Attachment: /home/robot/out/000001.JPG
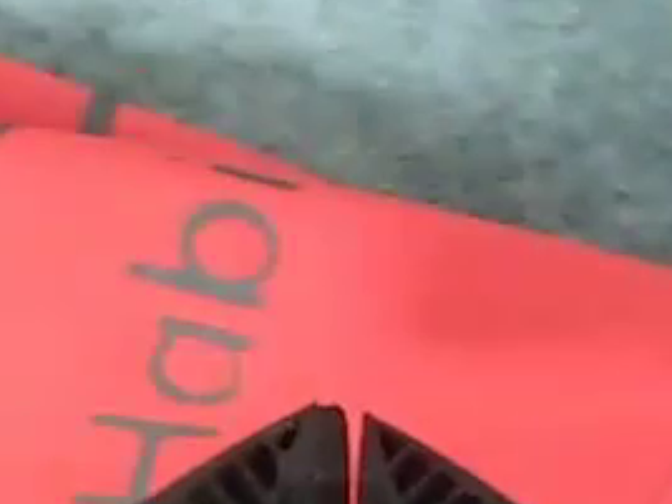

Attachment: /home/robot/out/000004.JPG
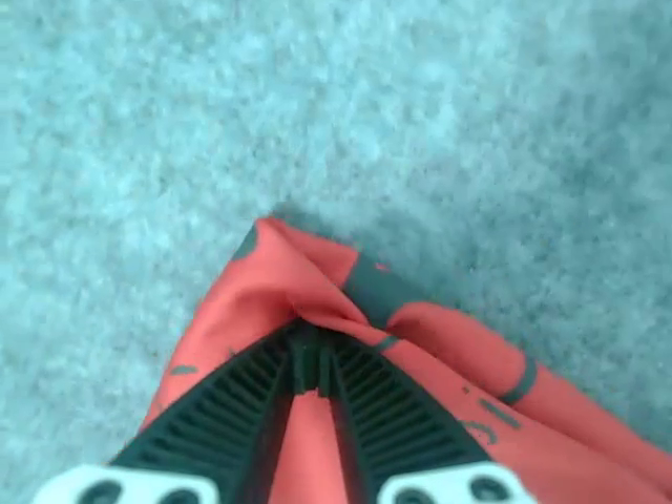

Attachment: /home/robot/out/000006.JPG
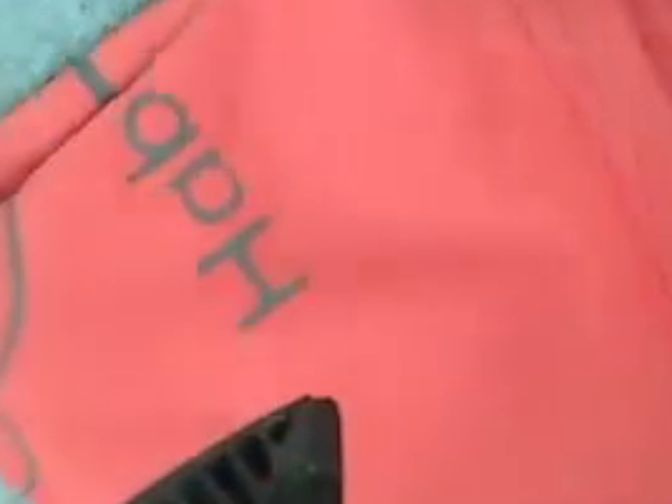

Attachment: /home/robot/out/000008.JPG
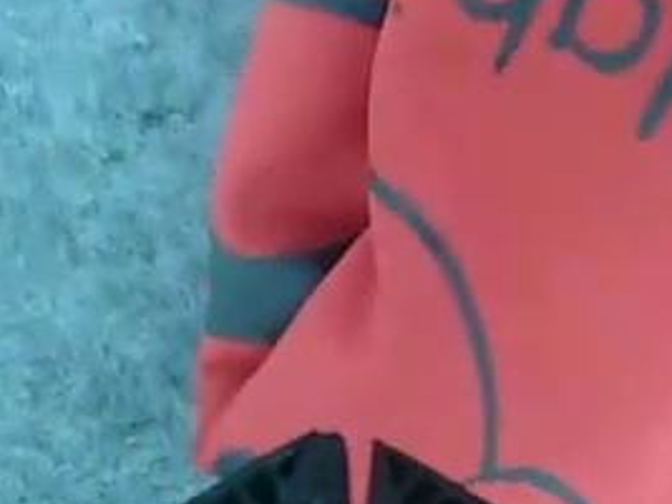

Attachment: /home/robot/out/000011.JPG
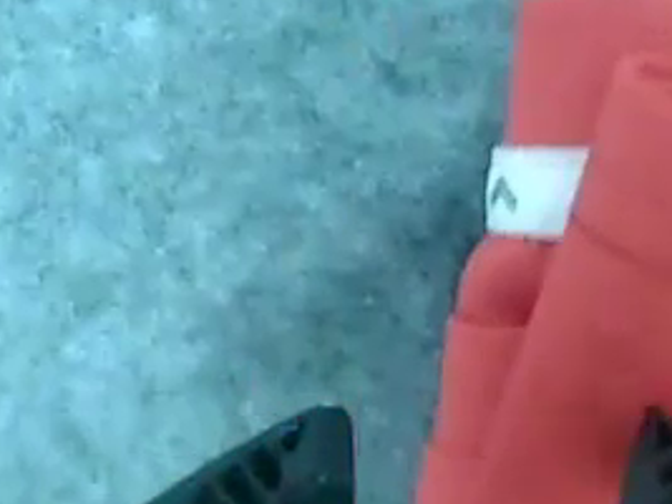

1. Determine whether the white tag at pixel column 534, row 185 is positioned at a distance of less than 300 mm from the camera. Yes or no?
yes
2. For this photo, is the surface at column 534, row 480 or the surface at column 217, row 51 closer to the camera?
the surface at column 534, row 480
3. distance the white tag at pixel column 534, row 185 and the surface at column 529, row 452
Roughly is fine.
33 mm
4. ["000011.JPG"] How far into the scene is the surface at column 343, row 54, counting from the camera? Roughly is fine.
153 mm
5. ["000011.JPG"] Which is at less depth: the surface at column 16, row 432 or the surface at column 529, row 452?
the surface at column 529, row 452
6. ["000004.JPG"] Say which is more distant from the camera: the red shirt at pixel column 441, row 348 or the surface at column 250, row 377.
the red shirt at pixel column 441, row 348
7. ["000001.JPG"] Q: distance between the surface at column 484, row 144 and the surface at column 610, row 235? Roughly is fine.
23 mm
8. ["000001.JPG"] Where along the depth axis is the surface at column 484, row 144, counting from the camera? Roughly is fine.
164 mm
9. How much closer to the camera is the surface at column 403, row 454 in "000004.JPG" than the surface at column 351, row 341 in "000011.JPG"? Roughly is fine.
67 mm
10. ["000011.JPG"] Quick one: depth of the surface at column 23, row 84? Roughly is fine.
155 mm
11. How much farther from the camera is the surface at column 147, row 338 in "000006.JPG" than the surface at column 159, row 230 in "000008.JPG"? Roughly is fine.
66 mm
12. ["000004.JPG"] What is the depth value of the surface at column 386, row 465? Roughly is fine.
85 mm
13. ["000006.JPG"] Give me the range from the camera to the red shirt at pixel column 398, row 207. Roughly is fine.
221 mm
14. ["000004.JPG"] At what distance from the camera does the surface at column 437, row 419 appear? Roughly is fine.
94 mm
